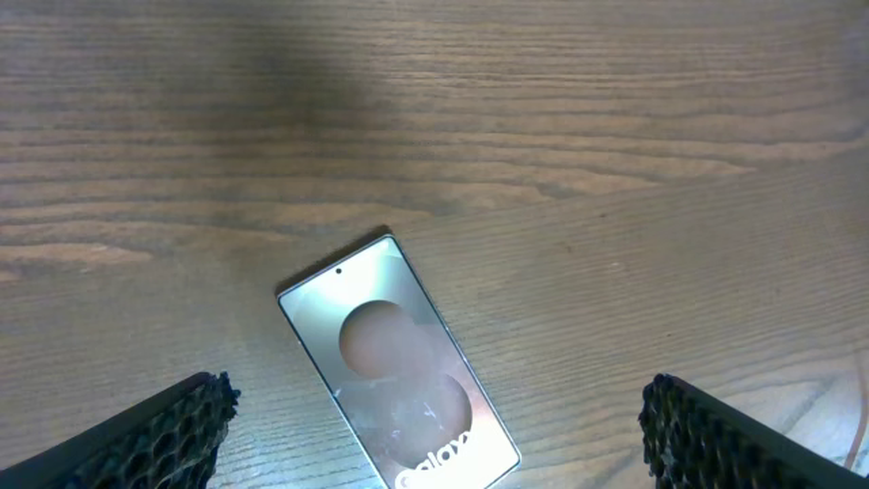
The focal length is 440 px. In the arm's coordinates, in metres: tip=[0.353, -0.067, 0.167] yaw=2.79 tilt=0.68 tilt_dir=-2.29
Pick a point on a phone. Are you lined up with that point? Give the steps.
Phone: pixel (372, 332)
Going straight down, the gripper lands at: (355, 351)
Error right in the picture: about 0.009 m
Error up in the picture: about 0.011 m
Picture right, in the arm's axes = (cos(yaw), sin(yaw)) = (cos(2.79), sin(2.79)) = (-0.939, 0.344)
Picture up, in the arm's axes = (-sin(yaw), cos(yaw)) = (-0.344, -0.939)
Move = error right * picture right + error up * picture up = 0.009 * (-0.939, 0.344) + 0.011 * (-0.344, -0.939) = (-0.012, -0.007) m
New position = tip + move = (0.353, -0.067) + (-0.012, -0.007) = (0.341, -0.074) m
Length of the move = sqrt((-0.012)^2 + (-0.007)^2) = 0.014 m
Lined up (within 0.02 m)? 0.014 < 0.02, so yes
